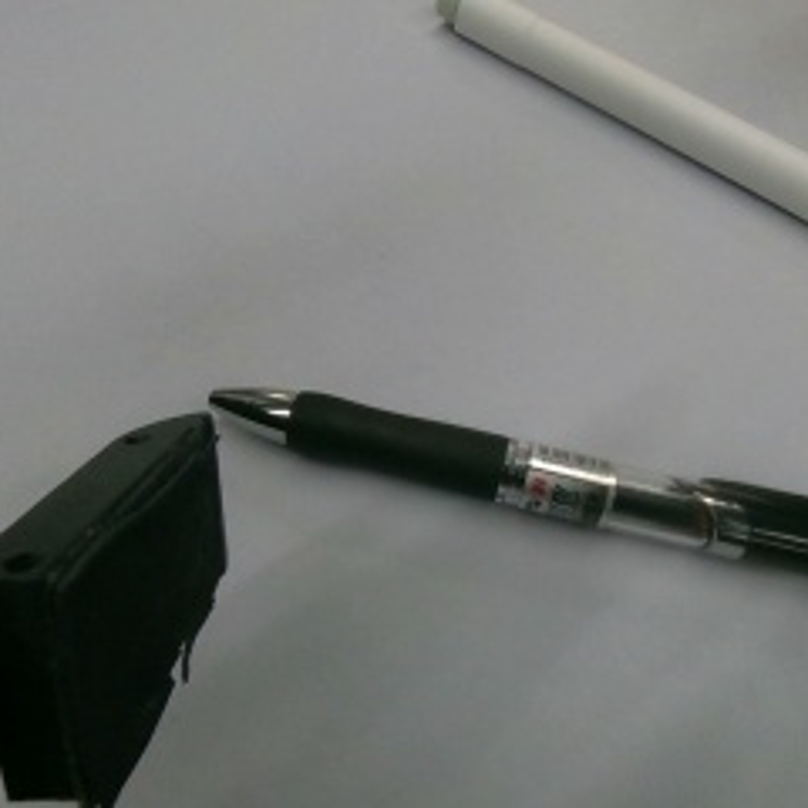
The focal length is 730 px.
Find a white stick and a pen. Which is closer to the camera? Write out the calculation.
White stick: at (742, 153), depth ≈ 16.9 cm
Pen: at (722, 516), depth ≈ 12.5 cm
Depths: 12.5 < 16.9
Closer: pen
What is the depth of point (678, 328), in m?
0.153
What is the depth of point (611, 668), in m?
0.119
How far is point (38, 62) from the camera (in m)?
0.179
